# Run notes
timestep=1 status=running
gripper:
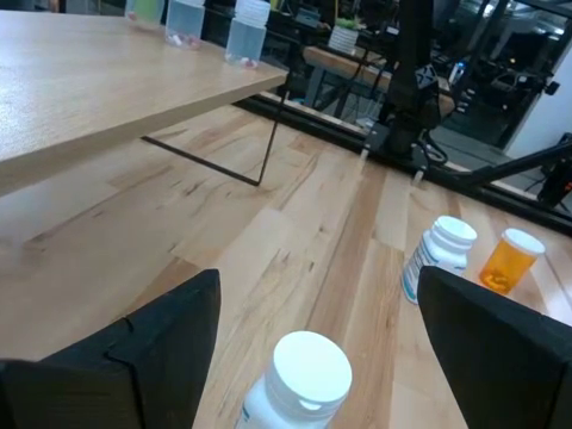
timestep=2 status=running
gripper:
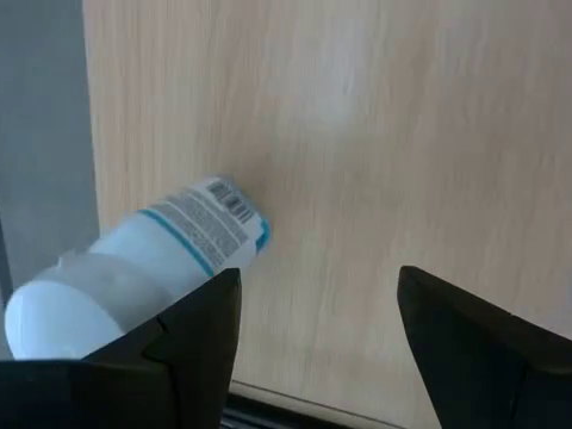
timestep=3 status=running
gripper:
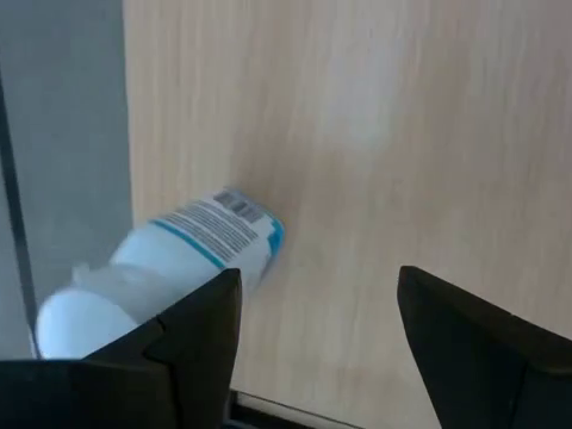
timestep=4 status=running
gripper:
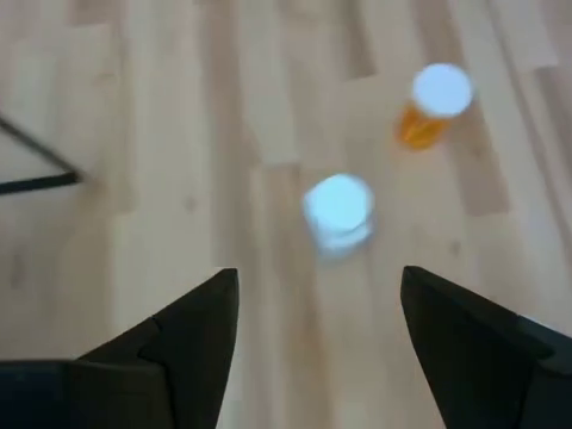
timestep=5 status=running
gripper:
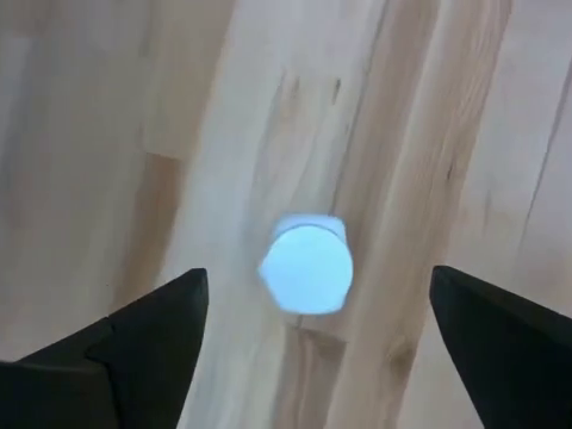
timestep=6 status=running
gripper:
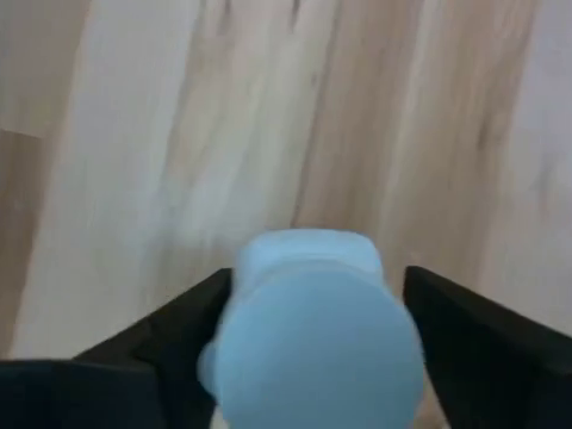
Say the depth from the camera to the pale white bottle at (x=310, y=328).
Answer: Close to 68 mm.
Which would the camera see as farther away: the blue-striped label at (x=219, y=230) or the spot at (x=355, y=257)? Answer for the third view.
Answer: It would be the spot at (x=355, y=257).
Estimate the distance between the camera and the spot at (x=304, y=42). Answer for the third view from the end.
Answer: About 397 mm.
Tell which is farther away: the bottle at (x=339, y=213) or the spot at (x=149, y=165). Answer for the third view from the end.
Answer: The spot at (x=149, y=165).
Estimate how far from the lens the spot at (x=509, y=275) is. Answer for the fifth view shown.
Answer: 243 mm from the camera.
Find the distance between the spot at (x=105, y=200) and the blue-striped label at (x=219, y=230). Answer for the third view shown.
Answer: Roughly 875 mm in a straight line.
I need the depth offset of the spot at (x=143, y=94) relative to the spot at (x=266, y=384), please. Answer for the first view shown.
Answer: I'd say 56 mm.
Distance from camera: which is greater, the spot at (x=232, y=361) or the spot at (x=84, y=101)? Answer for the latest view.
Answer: the spot at (x=84, y=101)
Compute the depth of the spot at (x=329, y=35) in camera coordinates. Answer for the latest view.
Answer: The camera is 156 mm from the spot at (x=329, y=35).
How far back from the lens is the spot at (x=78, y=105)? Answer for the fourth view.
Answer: 383 mm or so.
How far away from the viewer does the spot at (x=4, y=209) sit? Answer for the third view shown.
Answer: I'd estimate 1029 mm.
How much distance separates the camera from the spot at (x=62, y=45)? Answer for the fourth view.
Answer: 406 mm, roughly.
